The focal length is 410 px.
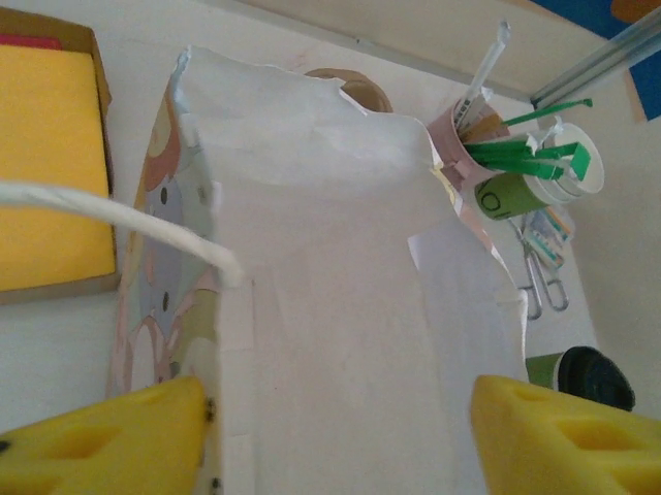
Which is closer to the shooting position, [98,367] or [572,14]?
[98,367]

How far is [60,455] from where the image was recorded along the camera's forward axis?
0.07 metres

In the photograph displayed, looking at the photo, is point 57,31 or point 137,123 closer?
point 57,31

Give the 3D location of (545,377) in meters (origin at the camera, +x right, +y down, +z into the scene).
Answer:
(0.219, 0.134, 0.412)

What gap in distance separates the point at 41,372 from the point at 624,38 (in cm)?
86.1

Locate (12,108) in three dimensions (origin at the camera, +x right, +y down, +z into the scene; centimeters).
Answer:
(-24.6, -10.7, 31.1)

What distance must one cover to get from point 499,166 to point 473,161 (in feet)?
0.09

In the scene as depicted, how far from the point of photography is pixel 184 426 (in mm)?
83

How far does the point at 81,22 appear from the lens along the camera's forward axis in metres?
0.38

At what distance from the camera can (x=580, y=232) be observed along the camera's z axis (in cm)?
70.5

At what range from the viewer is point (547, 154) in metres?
0.35

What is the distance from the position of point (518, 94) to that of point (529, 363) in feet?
1.71

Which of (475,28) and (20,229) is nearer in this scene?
(20,229)

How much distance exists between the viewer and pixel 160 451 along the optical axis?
0.237 ft

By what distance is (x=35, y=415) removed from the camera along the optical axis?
0.28m

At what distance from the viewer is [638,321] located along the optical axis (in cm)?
62.6

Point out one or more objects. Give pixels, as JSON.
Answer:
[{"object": "bag", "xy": [341, 309]}]

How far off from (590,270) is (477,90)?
0.47m
